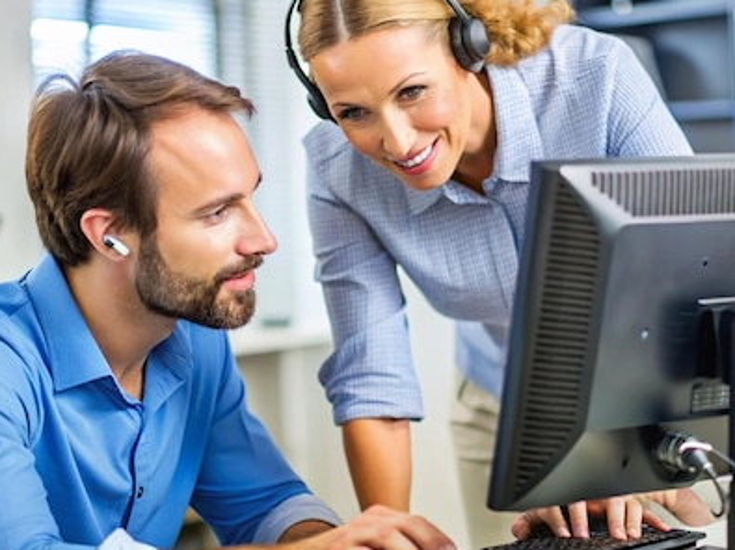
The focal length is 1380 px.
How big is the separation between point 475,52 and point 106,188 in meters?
0.50

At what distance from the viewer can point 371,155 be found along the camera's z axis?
1.72 metres

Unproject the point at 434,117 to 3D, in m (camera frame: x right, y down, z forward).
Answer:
(0.08, -0.19, 1.69)

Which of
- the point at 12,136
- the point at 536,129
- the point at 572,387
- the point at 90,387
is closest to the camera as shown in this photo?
the point at 572,387

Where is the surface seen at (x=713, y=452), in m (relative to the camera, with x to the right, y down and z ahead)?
(0.32, 0.17, 1.29)

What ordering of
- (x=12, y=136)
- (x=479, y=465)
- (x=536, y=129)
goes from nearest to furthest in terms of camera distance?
(x=536, y=129)
(x=479, y=465)
(x=12, y=136)

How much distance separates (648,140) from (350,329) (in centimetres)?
48

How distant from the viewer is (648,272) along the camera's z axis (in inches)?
48.1

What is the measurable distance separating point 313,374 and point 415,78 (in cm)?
315

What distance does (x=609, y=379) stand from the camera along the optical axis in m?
1.23

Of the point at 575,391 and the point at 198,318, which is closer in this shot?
the point at 575,391

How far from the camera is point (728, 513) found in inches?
51.7

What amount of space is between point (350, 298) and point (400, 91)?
1.20ft

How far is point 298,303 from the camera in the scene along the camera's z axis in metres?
4.93

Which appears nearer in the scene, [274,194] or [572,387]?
[572,387]

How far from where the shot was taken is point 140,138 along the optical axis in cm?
157

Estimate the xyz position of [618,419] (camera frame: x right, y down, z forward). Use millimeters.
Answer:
(229, 132, 1257)

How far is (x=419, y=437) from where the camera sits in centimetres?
418

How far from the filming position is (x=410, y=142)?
166cm

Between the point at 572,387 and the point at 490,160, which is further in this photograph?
the point at 490,160

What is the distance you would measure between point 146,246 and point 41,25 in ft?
9.77

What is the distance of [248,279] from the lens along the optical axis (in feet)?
5.16

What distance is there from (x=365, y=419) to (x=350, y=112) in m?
0.43
